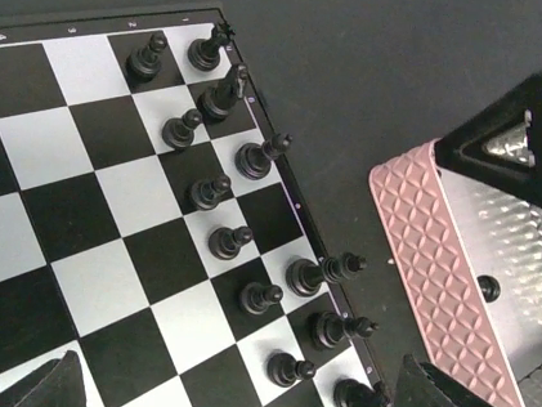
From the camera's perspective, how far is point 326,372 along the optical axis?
253mm

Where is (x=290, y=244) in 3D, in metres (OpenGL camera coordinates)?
(0.010, -0.021, -0.263)

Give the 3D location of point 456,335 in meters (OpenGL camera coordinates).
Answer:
(0.106, -0.076, -0.295)

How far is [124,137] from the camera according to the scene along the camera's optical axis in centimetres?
22.8

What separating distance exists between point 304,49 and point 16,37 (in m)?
0.185

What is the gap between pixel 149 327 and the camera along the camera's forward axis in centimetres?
20.9

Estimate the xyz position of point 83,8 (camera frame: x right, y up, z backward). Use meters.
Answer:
(-0.096, 0.100, -0.253)

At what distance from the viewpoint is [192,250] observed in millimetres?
231

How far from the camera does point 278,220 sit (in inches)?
10.37

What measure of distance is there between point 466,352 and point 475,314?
0.025 meters

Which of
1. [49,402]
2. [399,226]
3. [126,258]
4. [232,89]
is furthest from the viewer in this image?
[399,226]

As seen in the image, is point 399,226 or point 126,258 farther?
point 399,226

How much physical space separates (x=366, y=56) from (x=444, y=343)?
205 mm

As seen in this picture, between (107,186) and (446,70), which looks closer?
(107,186)

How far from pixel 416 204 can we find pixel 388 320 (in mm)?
72

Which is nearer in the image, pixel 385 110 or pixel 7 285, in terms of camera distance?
pixel 7 285

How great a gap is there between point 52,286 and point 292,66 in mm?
207

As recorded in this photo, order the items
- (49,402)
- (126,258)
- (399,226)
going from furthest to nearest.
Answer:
1. (399,226)
2. (126,258)
3. (49,402)

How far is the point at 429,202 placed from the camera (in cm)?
29.9

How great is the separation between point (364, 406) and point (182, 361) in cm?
9.0

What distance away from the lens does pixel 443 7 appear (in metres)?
0.457

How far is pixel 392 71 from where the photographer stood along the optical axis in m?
0.386

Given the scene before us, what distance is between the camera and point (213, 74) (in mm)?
268
